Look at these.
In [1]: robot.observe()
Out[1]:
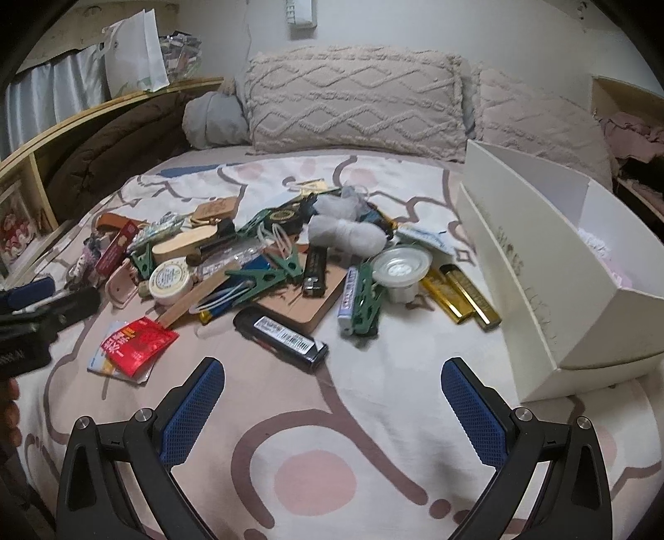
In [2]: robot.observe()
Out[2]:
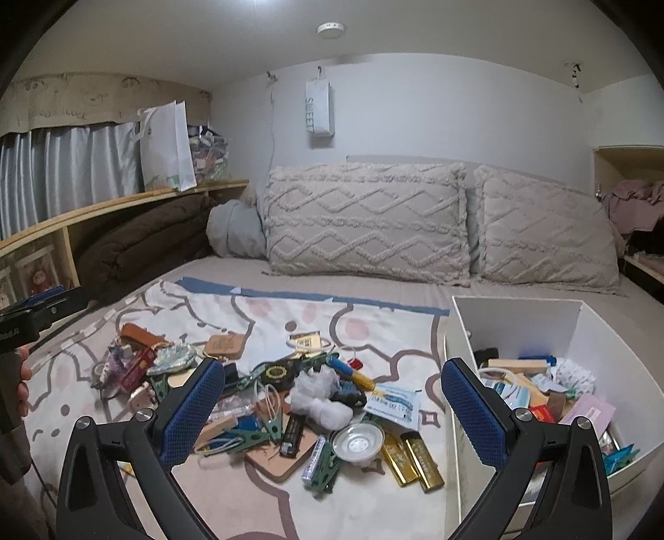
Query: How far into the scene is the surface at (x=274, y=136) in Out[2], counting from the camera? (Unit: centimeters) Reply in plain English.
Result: It's about 116.6 cm away.
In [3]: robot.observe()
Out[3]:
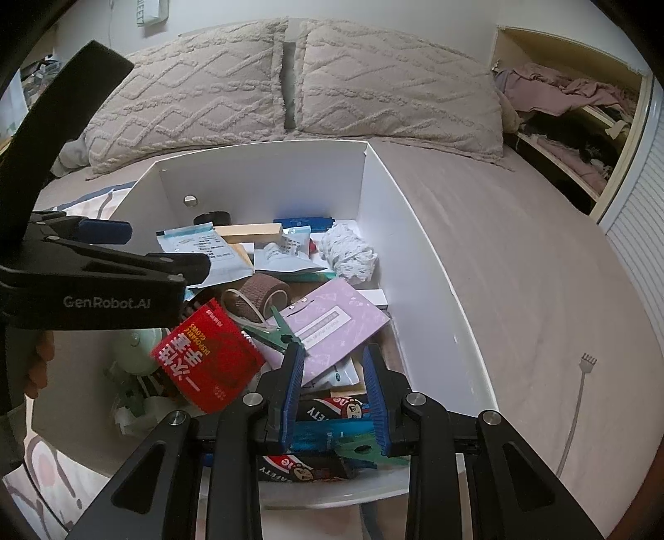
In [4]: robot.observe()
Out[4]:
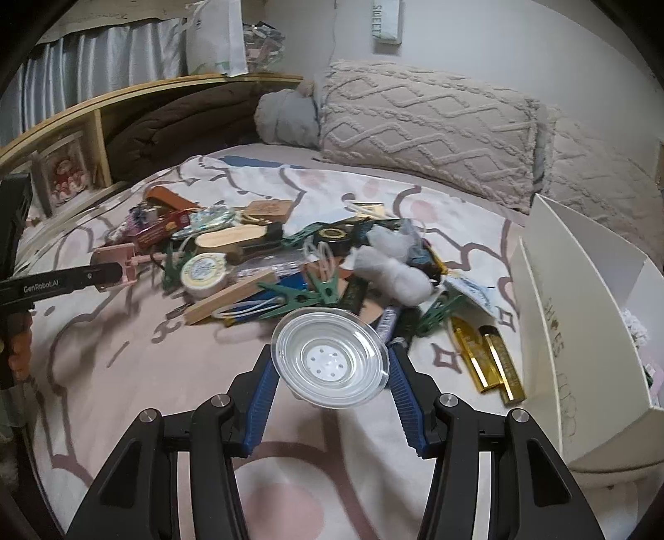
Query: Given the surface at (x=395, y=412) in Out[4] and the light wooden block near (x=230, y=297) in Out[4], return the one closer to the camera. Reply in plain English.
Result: Pretty sure it's the surface at (x=395, y=412) in Out[4].
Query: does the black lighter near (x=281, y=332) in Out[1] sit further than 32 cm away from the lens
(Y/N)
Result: N
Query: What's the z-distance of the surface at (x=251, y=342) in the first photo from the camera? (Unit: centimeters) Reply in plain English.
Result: 19.3 cm from the camera.
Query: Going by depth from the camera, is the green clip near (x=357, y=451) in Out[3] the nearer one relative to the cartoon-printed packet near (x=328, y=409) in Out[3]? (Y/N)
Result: Y
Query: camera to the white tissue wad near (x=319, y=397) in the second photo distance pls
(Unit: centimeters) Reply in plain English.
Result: 26.3 cm.
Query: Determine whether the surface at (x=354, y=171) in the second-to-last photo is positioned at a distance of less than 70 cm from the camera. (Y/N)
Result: Y
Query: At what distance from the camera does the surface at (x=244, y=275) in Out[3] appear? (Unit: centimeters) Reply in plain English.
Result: Maybe 21.5 cm.
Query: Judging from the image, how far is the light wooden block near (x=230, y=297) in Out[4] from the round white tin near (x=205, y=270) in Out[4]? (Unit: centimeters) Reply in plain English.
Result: Around 5.4 cm.
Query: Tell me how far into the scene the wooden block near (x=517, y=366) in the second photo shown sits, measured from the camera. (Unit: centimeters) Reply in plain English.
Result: Depth: 28.1 cm.
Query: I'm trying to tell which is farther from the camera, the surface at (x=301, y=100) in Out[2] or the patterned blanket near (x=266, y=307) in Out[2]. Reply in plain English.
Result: the surface at (x=301, y=100) in Out[2]
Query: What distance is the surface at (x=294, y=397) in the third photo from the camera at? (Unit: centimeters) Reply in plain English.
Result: Around 8.6 cm.
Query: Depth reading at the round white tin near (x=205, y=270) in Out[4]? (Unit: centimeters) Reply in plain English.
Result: It's roughly 23.9 cm from the lens.
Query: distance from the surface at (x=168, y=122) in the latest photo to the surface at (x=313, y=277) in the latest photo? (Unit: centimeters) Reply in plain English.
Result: I'd say 69.9 cm.
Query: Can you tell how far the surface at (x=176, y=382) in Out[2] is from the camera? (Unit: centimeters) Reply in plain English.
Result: Around 30.5 cm.
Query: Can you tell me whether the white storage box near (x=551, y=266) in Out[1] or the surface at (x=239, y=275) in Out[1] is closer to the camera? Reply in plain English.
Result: The white storage box near (x=551, y=266) in Out[1].
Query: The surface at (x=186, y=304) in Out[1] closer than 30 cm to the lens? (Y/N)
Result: Y
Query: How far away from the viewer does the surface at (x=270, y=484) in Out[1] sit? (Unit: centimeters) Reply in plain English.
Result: I'd estimate 11.2 cm.
